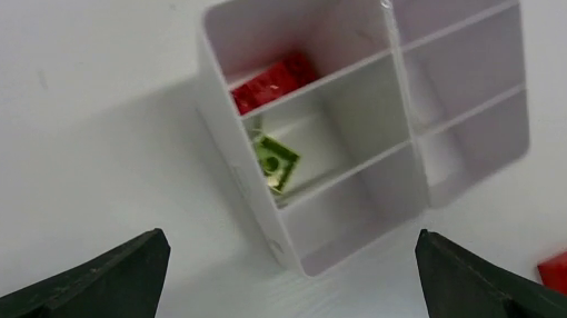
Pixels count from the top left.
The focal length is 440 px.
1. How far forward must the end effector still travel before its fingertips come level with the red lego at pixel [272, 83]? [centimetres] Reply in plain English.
The forward distance from the fingertips along the approach axis to the red lego at pixel [272, 83] is 17.5 cm.
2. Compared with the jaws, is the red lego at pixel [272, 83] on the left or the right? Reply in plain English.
In this image, the red lego at pixel [272, 83] sits on the gripper's left.
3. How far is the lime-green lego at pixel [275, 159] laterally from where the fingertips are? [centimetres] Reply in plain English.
Seen from the wrist camera, the lime-green lego at pixel [275, 159] is offset from the fingertips by 1.7 cm to the left.
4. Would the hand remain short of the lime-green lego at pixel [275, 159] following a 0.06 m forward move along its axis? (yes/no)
yes
